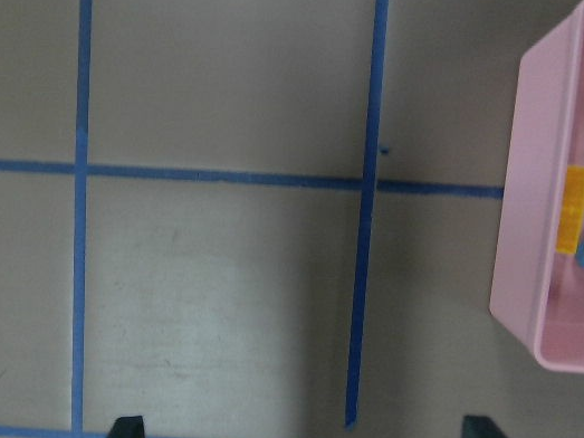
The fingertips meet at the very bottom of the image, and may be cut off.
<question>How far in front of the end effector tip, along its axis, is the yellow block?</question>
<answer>258 millimeters ahead.</answer>
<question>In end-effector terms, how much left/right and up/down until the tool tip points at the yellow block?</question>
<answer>230 millimeters right and 79 millimeters up, roughly.</answer>
